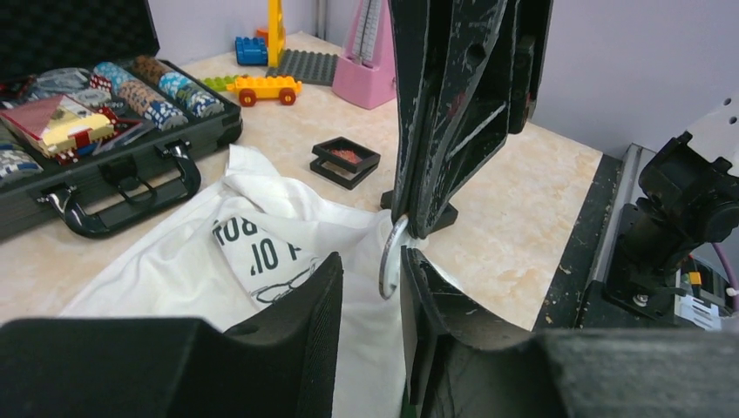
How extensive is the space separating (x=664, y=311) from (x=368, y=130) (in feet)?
1.48

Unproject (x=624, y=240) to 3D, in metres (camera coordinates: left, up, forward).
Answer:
(-0.306, -0.039, 0.459)

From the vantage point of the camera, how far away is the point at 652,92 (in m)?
0.63

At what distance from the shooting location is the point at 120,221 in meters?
0.39

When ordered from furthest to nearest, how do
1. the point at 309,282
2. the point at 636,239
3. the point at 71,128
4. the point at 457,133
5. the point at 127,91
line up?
the point at 127,91
the point at 636,239
the point at 71,128
the point at 457,133
the point at 309,282

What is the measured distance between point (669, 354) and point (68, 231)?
1.616 feet

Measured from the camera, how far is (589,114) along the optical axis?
2.292ft

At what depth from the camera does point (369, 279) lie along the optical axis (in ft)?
1.26

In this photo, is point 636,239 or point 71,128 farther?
point 636,239

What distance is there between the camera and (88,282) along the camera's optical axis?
13.65 inches

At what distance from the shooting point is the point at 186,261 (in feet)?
1.20

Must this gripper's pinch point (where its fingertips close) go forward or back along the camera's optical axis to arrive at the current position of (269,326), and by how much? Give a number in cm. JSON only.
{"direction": "back", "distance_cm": 7.4}

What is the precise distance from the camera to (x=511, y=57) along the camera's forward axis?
16.7cm

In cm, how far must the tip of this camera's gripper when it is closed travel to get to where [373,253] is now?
25.9

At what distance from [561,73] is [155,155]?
678mm

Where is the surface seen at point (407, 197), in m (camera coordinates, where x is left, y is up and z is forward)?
(-0.014, 0.005, 0.172)

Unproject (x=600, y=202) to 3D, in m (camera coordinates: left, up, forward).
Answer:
(-0.333, 0.010, 0.554)

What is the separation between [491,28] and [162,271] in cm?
34.7

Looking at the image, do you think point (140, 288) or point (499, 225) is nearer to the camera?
point (140, 288)

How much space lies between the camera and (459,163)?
197 millimetres

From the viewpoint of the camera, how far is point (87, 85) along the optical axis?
47.7 centimetres

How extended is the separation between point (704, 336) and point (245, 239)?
361 millimetres

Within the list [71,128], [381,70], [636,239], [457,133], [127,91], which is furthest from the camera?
[381,70]

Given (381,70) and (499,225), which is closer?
(499,225)

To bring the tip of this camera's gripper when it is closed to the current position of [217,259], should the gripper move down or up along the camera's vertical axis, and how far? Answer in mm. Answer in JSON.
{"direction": "down", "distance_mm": 31}

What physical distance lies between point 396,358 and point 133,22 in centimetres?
57.7

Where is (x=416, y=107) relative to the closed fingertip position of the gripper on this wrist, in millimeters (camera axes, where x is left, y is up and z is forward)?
(-18, 64, 16)
